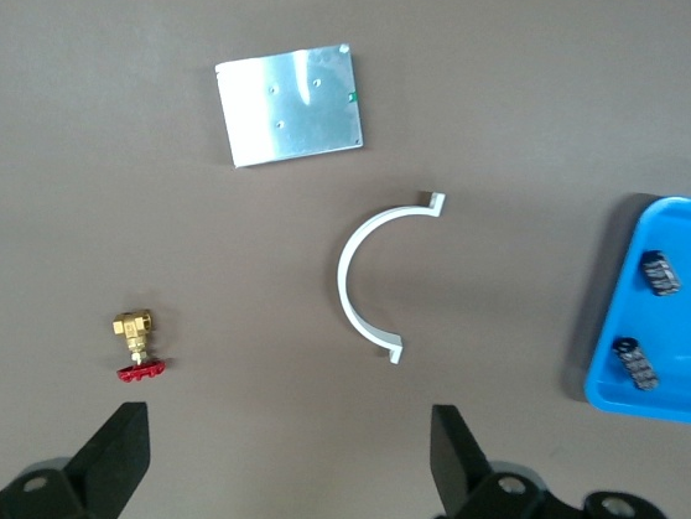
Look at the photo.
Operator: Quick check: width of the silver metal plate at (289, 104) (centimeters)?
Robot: ~13 cm
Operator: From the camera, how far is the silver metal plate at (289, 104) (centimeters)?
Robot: ~47 cm
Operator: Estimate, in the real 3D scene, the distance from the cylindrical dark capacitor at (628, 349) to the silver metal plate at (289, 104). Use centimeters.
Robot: ~48 cm
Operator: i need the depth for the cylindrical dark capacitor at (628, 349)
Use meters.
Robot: ~0.56 m
